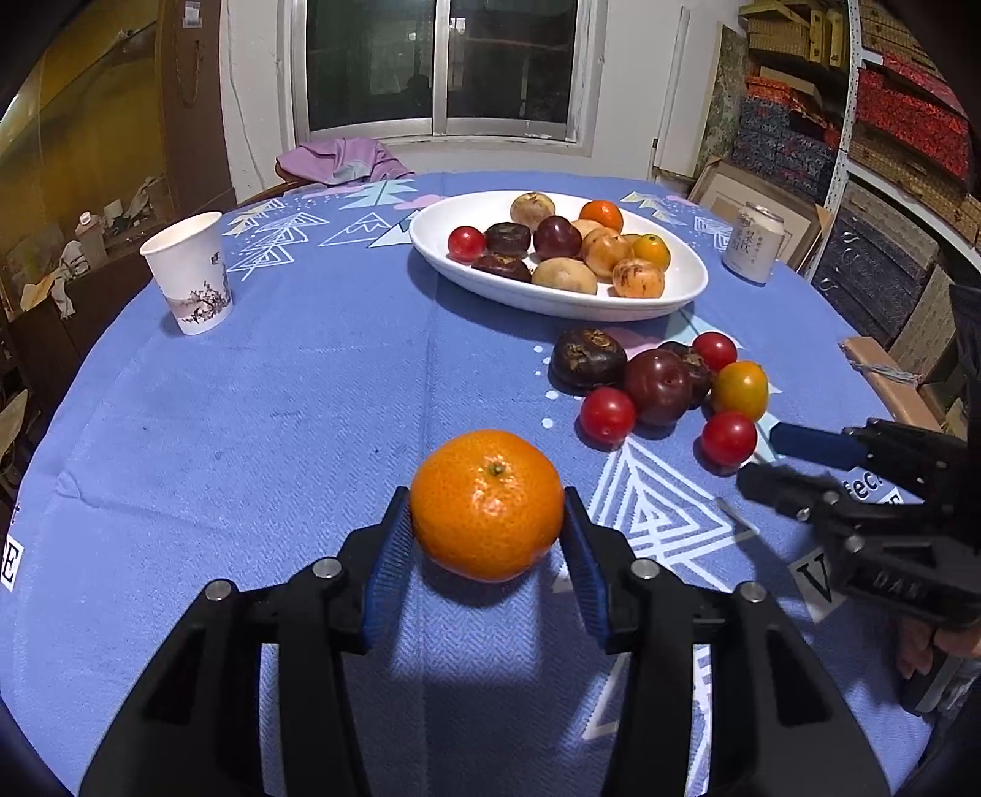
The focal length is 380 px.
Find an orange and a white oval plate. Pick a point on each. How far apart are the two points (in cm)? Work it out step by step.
Orange: at (485, 499), depth ~ 9.6 cm
White oval plate: at (430, 228), depth ~ 30.4 cm
Difference in the image plane ~ 18.5 cm
Depth difference = 30.4 - 9.6 = 20.8 cm
Distance = sqrt(difference in the image plane**2 + depth difference**2) = sqrt(18.5**2 + 20.8**2) = 27.8 cm
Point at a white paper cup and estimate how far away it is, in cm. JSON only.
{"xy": [182, 255], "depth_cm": 18.7}
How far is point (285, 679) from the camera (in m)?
0.044
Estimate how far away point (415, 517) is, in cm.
10.6
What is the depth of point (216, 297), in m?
0.231
